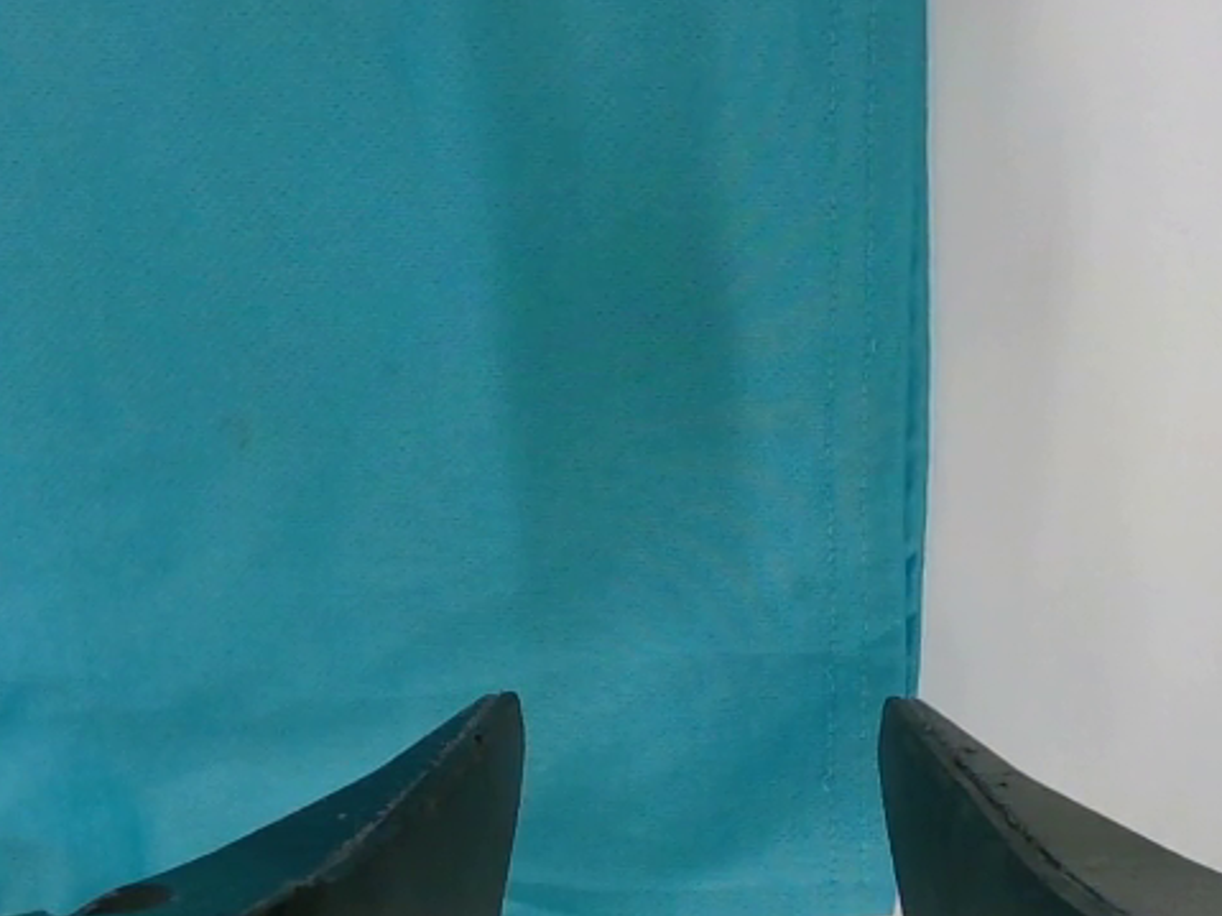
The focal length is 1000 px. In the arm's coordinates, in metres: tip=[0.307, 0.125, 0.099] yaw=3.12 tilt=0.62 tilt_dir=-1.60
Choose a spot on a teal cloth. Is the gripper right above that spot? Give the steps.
Teal cloth: pixel (376, 355)
Spot straight below the gripper: (704, 579)
Offset right in the image ~ -0.070 m
Offset up in the image ~ 0.051 m
Image right, in the arm's axes = (cos(yaw), sin(yaw)) = (cos(3.12), sin(3.12)) = (-1.000, 0.022)
Image up, in the arm's axes = (-sin(yaw), cos(yaw)) = (-0.022, -1.000)
Move = offset right * image right + offset up * image up = -0.070 * (-1.000, 0.022) + 0.051 * (-0.022, -1.000) = (0.069, -0.053) m
Goal = tip + move = (0.307, 0.125) + (0.069, -0.053) = (0.376, 0.072) m
Length of the move = sqrt(0.069**2 + (-0.053)**2) = 0.087 m
Lined up (within 0.02 m)? 0.087 >= 0.02, so no
